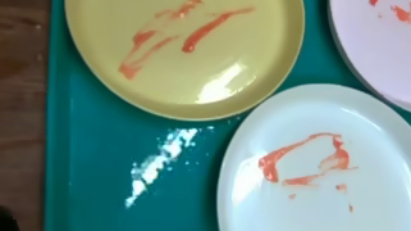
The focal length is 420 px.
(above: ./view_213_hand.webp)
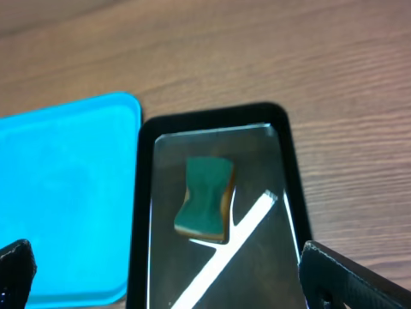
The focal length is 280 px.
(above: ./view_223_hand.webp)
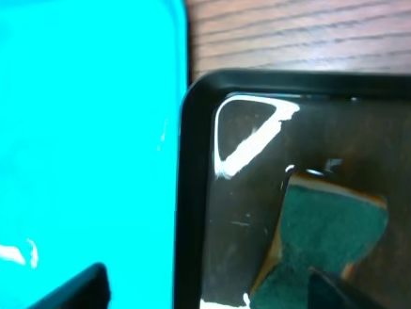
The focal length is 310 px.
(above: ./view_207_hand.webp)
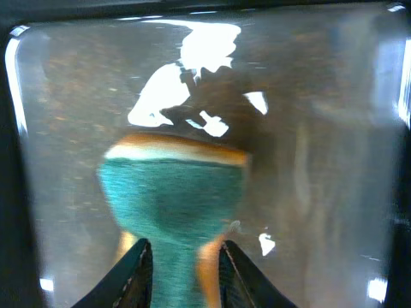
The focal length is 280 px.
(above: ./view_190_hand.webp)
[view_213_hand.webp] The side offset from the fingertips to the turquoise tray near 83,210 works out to 92 mm left.
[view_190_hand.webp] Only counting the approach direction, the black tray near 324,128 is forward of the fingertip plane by 43 mm.
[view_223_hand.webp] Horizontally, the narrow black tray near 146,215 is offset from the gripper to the left.
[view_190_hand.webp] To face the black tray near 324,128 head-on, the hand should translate 61 mm right and 31 mm up.
